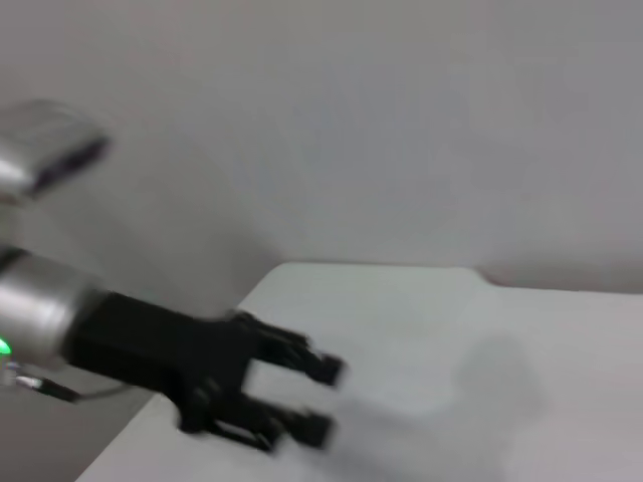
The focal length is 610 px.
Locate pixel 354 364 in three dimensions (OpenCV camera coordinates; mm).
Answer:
(25, 120, 601)

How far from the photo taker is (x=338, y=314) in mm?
699

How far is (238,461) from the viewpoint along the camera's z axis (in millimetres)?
587

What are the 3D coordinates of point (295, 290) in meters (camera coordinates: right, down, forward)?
(-0.044, 0.065, 0.818)

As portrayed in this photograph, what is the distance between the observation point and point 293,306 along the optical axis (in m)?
0.782

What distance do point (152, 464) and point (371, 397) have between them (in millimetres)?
289

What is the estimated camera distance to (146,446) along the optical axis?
720 millimetres

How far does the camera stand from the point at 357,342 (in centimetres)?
63.1

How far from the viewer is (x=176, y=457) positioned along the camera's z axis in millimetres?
661

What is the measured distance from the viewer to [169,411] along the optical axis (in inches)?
29.80

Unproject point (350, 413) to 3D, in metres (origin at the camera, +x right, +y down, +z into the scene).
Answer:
(0.019, 0.153, 0.545)

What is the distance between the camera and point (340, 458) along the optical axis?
1.662ft

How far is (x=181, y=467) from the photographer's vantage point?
0.639 meters
